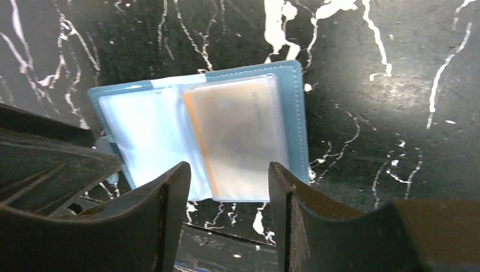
> How far apart are the jaw tips and the card holder seen at x=219, y=119?
Options: 37 mm | 19 mm | 10 mm | 5 mm
37 mm
